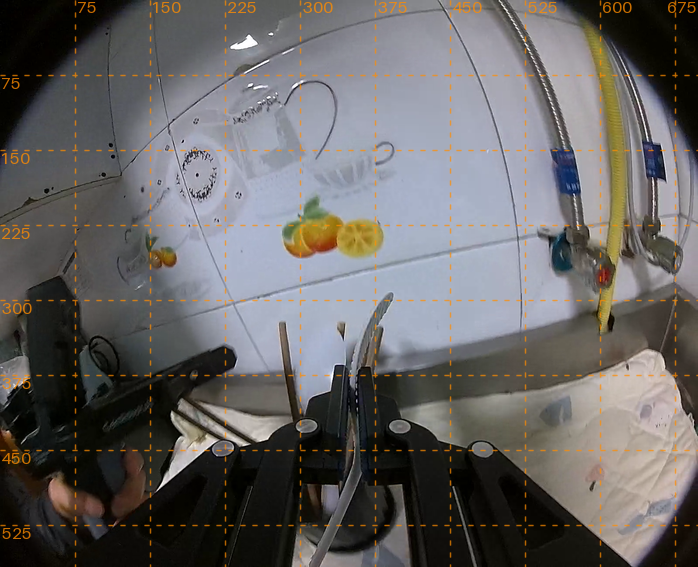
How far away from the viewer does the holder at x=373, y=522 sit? 18.8 centimetres.
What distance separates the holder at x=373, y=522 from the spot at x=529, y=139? 38.7 centimetres.
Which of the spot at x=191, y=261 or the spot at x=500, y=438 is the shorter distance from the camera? The spot at x=500, y=438.
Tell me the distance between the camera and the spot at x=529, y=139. 17.3 centimetres.
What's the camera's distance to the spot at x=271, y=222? 25.7 centimetres.
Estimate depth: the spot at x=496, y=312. 25.9 centimetres.
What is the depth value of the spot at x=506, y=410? 25.4 centimetres.
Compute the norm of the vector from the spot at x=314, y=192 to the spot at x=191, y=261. 18.6 centimetres.
